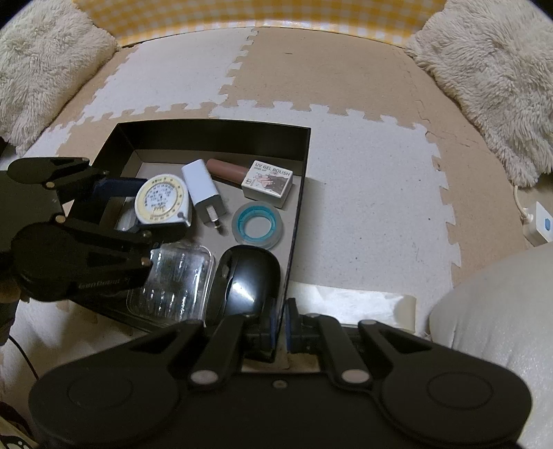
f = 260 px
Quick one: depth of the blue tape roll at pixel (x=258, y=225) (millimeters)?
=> 232 millimeters
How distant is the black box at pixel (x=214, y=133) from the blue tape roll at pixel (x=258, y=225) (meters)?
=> 0.094 meters
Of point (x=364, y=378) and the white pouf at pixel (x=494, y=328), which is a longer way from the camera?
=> the white pouf at pixel (x=494, y=328)
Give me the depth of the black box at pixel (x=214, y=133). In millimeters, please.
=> 214 millimeters
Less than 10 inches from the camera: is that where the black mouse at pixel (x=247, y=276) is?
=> yes
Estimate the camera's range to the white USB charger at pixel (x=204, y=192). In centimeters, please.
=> 20.4 centimeters
